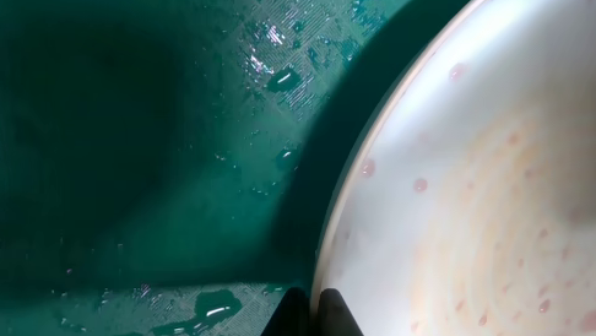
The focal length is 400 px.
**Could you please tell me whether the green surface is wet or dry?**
Wet, with scattered droplets

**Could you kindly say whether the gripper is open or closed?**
The gripper looks closed or nearly closed, with its black tips close together.

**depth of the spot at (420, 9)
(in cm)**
9.5 cm, roughly.

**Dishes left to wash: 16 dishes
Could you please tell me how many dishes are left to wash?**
16 dishes

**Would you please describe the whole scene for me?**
A large, pale, rounded dish with a smooth rim fills the right side of the view, with reddish droplets and a faint brownish tint on it. It sits over a dark green surface that has water droplets and scuff marks. The black tips of the gripper show at the bottom edge, near the dish's rim.

